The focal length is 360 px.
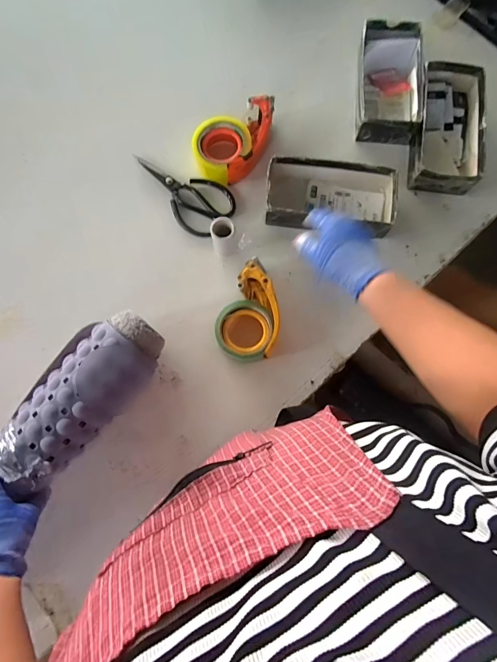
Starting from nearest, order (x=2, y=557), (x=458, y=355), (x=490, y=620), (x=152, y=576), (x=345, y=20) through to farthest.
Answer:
(x=490, y=620) < (x=152, y=576) < (x=458, y=355) < (x=2, y=557) < (x=345, y=20)

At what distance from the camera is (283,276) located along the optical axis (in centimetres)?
62.9

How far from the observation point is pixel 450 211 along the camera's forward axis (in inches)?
26.11

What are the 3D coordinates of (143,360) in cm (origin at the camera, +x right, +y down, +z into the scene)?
(-15.3, 4.3, 52.1)

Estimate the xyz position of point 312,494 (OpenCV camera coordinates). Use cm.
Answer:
(4.3, 11.0, 23.8)

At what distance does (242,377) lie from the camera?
23.31 inches

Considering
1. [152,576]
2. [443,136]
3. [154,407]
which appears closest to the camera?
[152,576]

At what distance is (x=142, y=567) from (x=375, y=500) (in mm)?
167

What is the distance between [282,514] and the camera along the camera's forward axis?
9.18 inches

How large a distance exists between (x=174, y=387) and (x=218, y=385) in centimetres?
7.3

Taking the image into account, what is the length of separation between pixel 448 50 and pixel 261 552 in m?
0.958

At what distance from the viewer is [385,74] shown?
0.681 meters

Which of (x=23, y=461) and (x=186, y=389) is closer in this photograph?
(x=23, y=461)

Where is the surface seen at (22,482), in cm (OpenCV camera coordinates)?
(-29.7, 20.0, 46.9)

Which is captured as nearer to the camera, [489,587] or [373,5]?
[489,587]

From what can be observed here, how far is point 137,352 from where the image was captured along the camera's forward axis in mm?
514

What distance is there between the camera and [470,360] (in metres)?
0.358

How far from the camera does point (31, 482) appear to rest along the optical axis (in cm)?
47.6

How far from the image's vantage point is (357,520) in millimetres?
205

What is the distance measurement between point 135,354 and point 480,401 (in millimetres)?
426

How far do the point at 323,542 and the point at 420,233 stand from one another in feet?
1.960

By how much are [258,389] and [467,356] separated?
0.314m

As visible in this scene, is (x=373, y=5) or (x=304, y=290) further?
(x=373, y=5)
